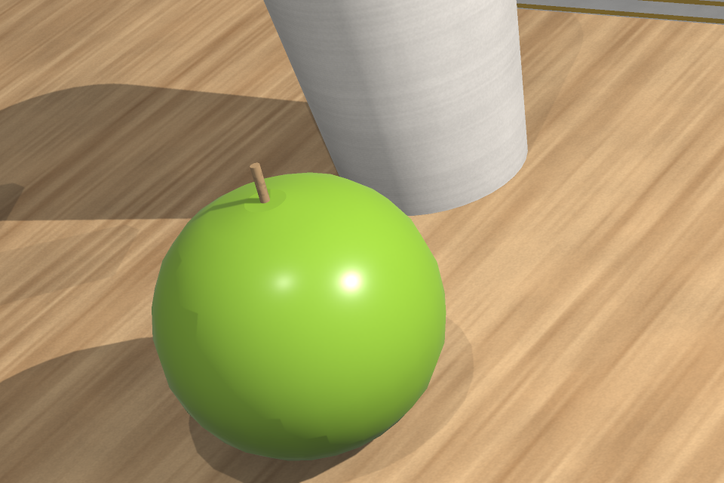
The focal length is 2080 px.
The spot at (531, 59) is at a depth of 70.2 cm.
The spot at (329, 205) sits 51.0 cm from the camera.
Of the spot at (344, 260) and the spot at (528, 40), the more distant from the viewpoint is the spot at (528, 40).
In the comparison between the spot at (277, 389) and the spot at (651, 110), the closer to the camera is the spot at (277, 389).
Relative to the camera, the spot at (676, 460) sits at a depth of 50.1 cm.
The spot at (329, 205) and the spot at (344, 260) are 1.7 cm apart.
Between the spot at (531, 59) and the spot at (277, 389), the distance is 23.9 cm.
